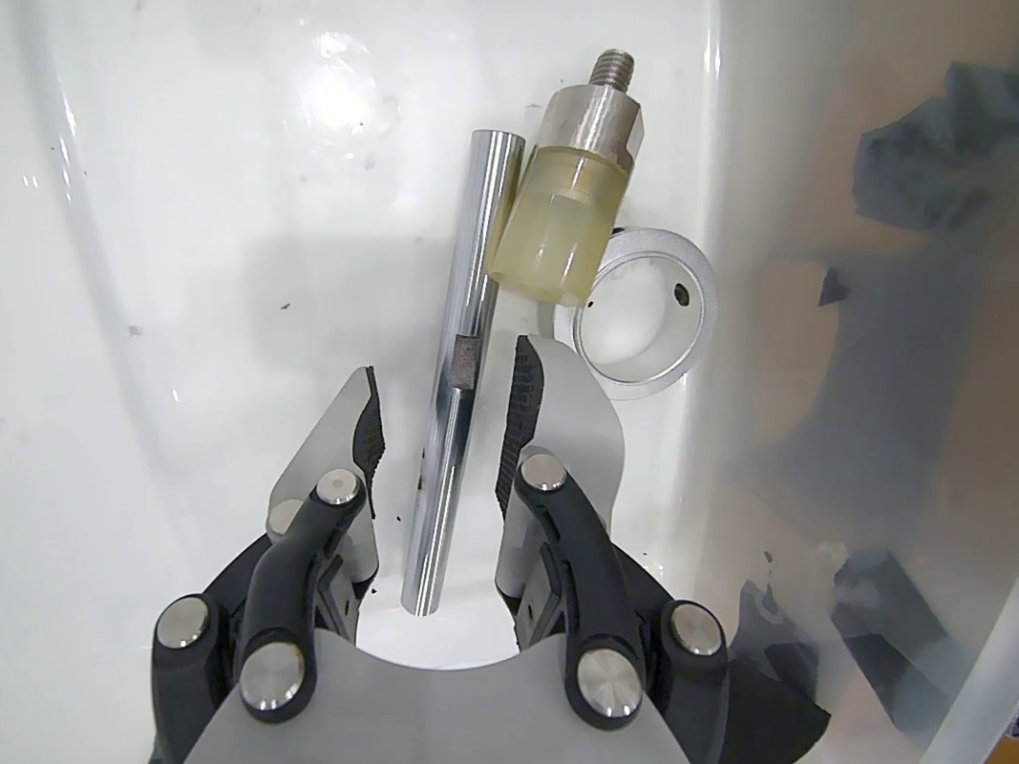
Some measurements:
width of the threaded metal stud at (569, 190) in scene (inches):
1
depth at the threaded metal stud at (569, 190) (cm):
11
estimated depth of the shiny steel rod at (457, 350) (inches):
5
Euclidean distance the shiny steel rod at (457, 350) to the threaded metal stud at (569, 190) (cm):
5
